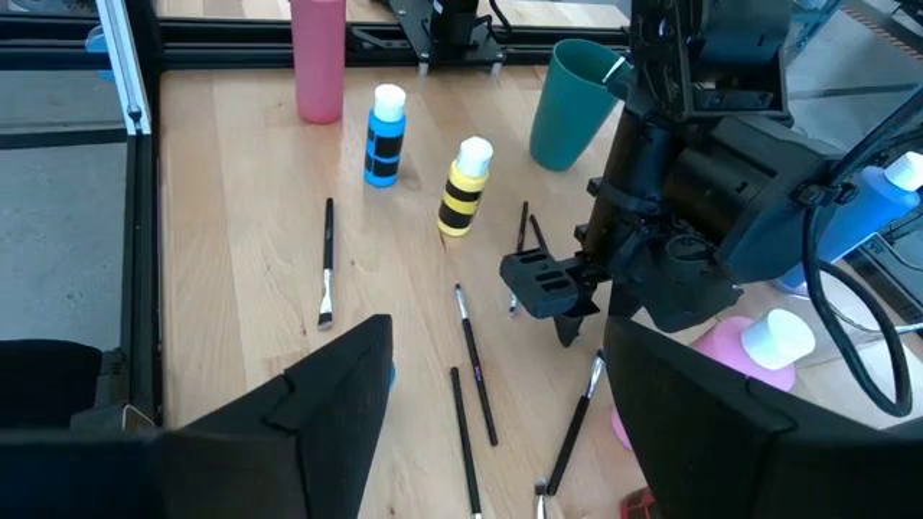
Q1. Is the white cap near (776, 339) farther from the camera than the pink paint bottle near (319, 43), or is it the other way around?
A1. the pink paint bottle

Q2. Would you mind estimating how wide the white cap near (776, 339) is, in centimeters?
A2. about 3 cm

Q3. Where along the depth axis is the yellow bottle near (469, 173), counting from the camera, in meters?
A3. about 0.39 m

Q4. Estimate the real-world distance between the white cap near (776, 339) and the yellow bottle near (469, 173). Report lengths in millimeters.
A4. about 244 mm

